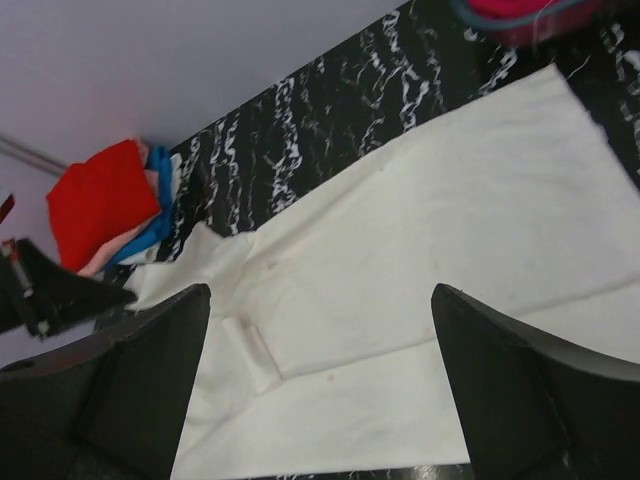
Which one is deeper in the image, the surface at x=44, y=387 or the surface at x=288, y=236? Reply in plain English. Between the surface at x=288, y=236 and the surface at x=44, y=387, the greater distance from the camera belongs to the surface at x=288, y=236.
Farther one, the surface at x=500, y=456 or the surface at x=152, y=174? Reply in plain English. Ranking the surface at x=500, y=456 and the surface at x=152, y=174 by depth, the farther comes out as the surface at x=152, y=174.
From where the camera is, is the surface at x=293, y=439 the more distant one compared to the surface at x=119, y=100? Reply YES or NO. NO
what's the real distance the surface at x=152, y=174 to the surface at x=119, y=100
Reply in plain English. The Euclidean distance from the surface at x=152, y=174 to the surface at x=119, y=100 measures 14.8 cm.
